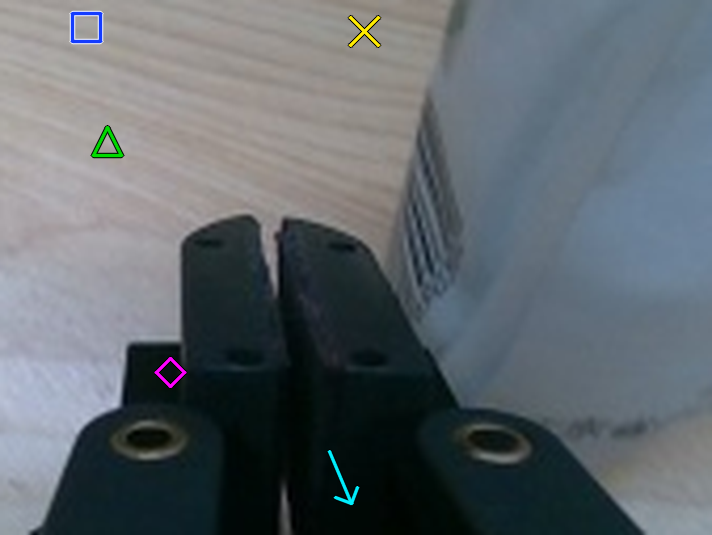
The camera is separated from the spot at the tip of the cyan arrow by 3.1 inches.
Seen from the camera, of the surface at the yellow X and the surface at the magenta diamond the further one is the surface at the yellow X.
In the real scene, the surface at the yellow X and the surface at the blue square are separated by 2.1 inches, point to point.
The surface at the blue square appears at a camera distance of 6.5 inches.
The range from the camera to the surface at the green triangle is 5.9 inches.
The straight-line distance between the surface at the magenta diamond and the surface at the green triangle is 2.9 inches.
